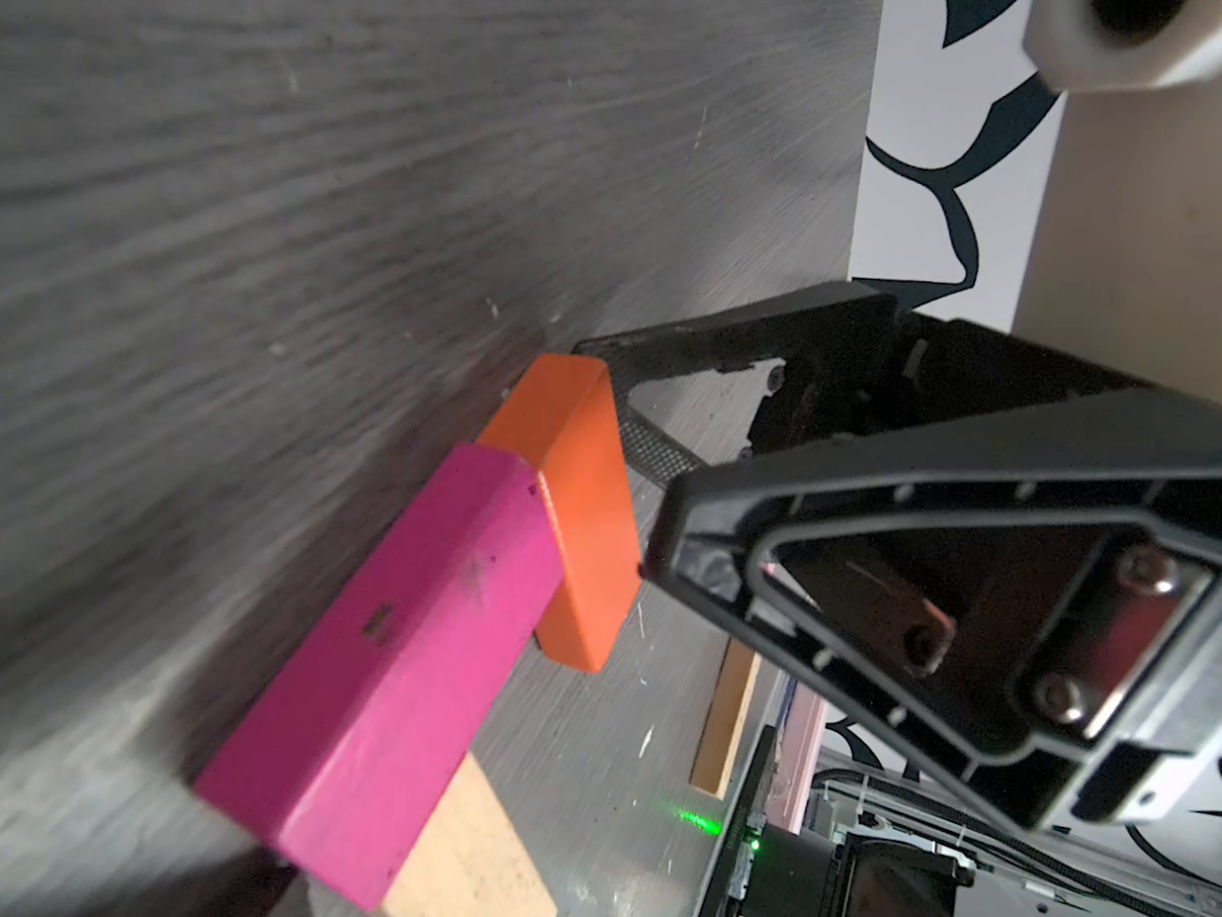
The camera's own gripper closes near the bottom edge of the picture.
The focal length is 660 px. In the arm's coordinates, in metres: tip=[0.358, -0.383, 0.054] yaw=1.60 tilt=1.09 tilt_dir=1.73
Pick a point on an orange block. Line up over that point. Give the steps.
Orange block: at (556, 423)
Going straight down, the gripper lands at: (445, 849)
Gap right in the picture ≈ 0.033 m
Gap up in the picture ≈ 0.058 m
Picture right, in the arm's axes = (cos(yaw), sin(yaw)) = (cos(1.60), sin(1.60)) = (-0.029, 1.000)
Picture up, in the arm's axes = (-sin(yaw), cos(yaw)) = (-1.000, -0.029)
Move = gap right × picture right + gap up × picture up = 0.033 × (-0.029, 1.000) + 0.058 × (-1.000, -0.029) = (-0.059, 0.031) m
New position = tip + move = (0.358, -0.383) + (-0.059, 0.031) = (0.299, -0.352) m
Length of the move = √((-0.059)² + 0.031²) = 0.067 m
Lined up before moving (within 0.02 m)? 0.067 ≥ 0.02, so no
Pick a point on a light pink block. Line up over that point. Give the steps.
Light pink block: at (338, 762)
Going straight down, the gripper lands at: (445, 849)
Gap right in the picture ≈ -0.020 m
Gap up in the picture ≈ 0.031 m
Picture right, in the arm's axes = (cos(yaw), sin(yaw)) = (cos(1.60), sin(1.60)) = (-0.029, 1.000)
Picture up, in the arm's axes = (-sin(yaw), cos(yaw)) = (-1.000, -0.029)
Move = gap right × picture right + gap up × picture up = -0.020 × (-0.029, 1.000) + 0.031 × (-1.000, -0.029) = (-0.030, -0.021) m
New position = tip + move = (0.358, -0.383) + (-0.030, -0.021) = (0.328, -0.404) m
Length of the move = √((-0.030)² + (-0.021)²) = 0.037 m
Lined up before moving (within 0.02 m)? 0.037 ≥ 0.02, so no
